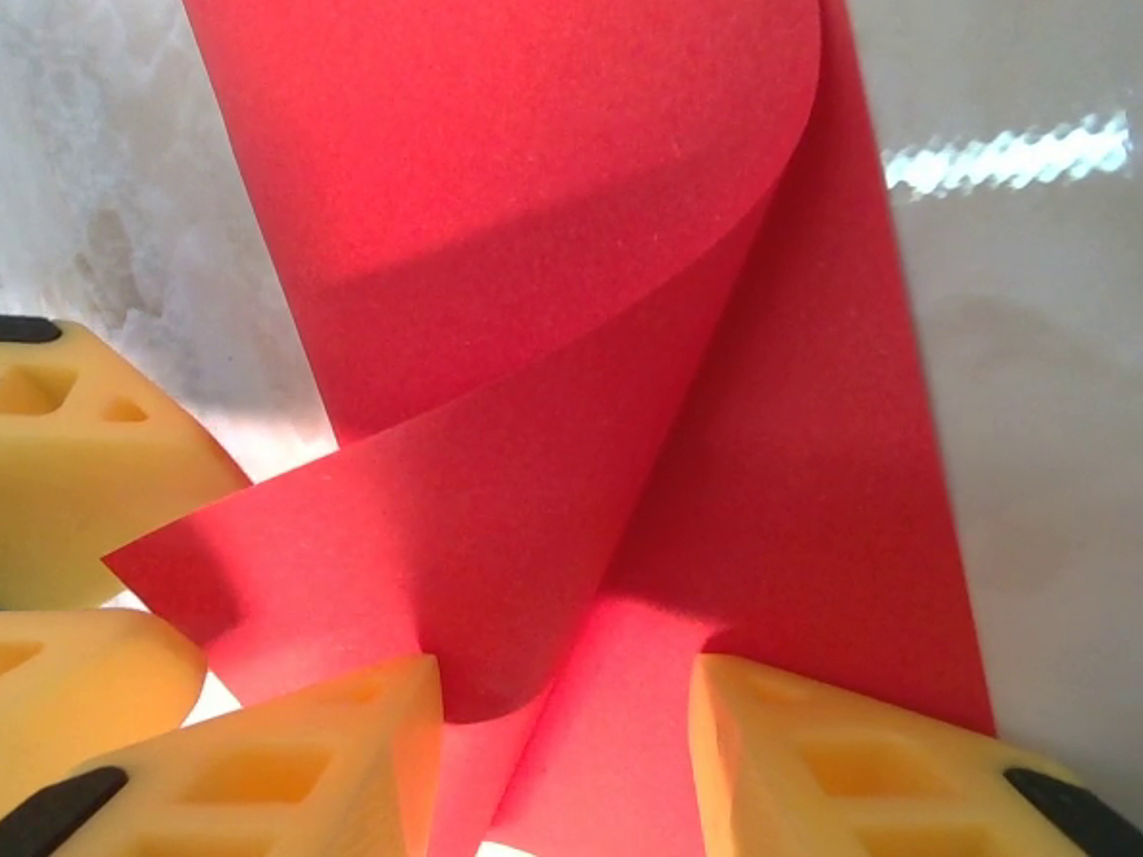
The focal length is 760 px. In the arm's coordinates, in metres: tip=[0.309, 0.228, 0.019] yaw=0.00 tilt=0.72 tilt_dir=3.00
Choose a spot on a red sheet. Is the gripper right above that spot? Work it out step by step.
Red sheet: pixel (513, 146)
Where the gripper would land: (571, 686)
Offset right in the image ≈ -0.011 m
Offset up in the image ≈ 0.063 m
Image right, in the arm's axes = (cos(yaw), sin(yaw)) = (cos(0.00), sin(0.00)) = (1.000, 0.000)
Image up, in the arm's axes = (-sin(yaw), cos(yaw)) = (0.000, 1.000)
Move = offset right * image right + offset up * image up = -0.011 * (1.000, 0.000) + 0.063 * (0.000, 1.000) = (-0.011, 0.063) m
New position = tip + move = (0.309, 0.228) + (-0.011, 0.063) = (0.298, 0.291) m
Distance to move = sqrt((-0.011)^2 + 0.063^2) = 0.064 m
Lined up (within 0.02 m)? 0.064 >= 0.02, so no
